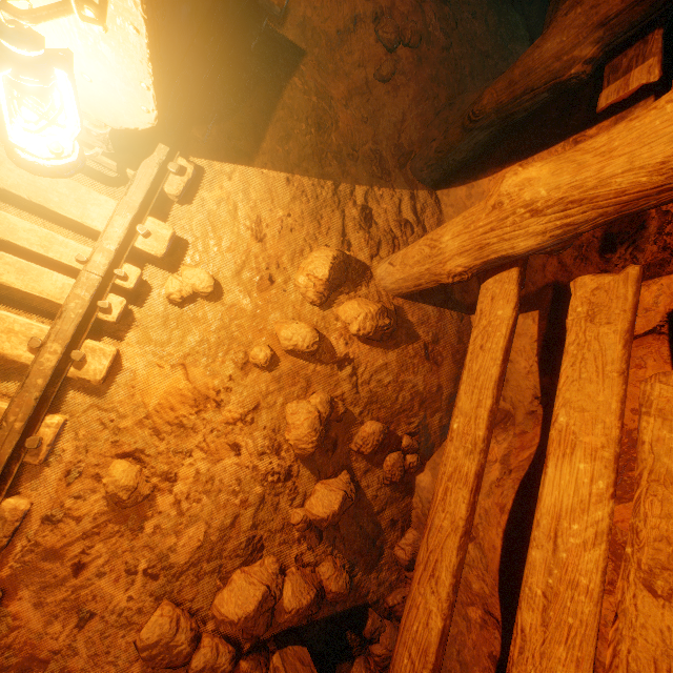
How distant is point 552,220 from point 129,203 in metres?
2.11

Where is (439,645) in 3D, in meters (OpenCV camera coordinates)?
(0.43, 1.31, 1.42)

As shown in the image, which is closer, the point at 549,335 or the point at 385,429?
the point at 549,335

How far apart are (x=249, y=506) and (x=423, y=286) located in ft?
5.98

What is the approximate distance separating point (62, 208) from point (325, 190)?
64.2 inches

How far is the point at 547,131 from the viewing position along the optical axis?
2.34 m

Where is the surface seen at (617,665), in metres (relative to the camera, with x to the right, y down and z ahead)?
(0.79, 0.92, 0.95)

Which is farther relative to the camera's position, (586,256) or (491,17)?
(491,17)

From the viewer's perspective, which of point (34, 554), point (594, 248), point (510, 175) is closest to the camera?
point (510, 175)

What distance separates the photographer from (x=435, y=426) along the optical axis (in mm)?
2725

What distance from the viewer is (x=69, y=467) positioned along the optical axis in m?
1.77

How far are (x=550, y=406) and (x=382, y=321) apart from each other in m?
1.21

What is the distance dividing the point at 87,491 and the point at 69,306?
0.97 metres

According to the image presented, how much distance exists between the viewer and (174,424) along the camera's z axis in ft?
6.50

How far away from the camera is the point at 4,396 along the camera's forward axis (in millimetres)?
1728

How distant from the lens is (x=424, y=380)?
2.61 meters

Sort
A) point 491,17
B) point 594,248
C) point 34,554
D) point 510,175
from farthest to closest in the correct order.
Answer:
point 491,17 > point 594,248 > point 34,554 > point 510,175

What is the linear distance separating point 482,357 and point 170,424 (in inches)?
71.3

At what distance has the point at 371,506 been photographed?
2.54 m

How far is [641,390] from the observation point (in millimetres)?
1151

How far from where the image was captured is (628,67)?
166 centimetres

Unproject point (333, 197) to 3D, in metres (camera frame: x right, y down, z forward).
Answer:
(-0.02, -1.08, 2.61)

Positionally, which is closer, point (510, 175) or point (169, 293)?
point (510, 175)
